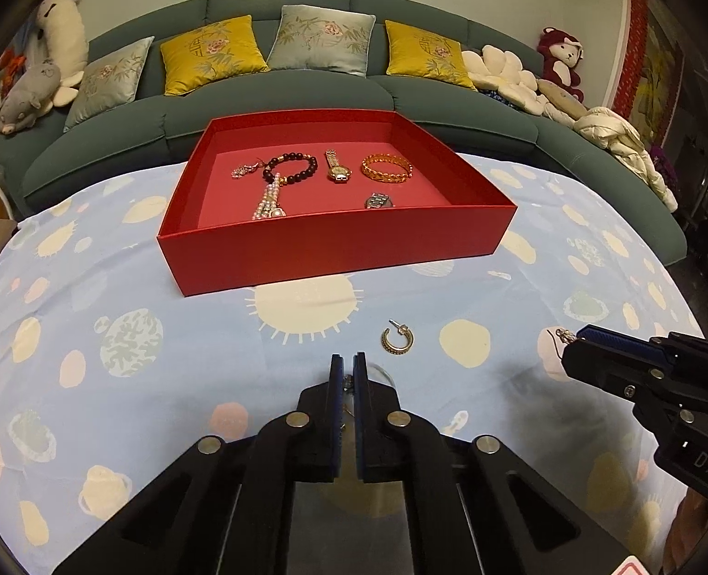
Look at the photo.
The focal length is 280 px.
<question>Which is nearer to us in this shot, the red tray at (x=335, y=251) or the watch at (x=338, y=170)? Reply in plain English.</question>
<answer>Comparing the red tray at (x=335, y=251) with the watch at (x=338, y=170), the nearer to the camera is the red tray.</answer>
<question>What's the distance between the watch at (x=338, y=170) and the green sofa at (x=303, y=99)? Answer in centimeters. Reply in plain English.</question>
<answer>From the watch at (x=338, y=170) to the green sofa at (x=303, y=99) it is 60.7 centimeters.</answer>
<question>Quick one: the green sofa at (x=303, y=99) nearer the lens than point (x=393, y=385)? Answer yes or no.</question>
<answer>no</answer>
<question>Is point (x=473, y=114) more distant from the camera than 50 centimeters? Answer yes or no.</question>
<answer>yes</answer>
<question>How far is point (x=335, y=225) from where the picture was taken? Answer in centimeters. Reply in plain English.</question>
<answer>From the viewpoint of this photo, point (x=335, y=225) is 15.2 centimeters away.</answer>
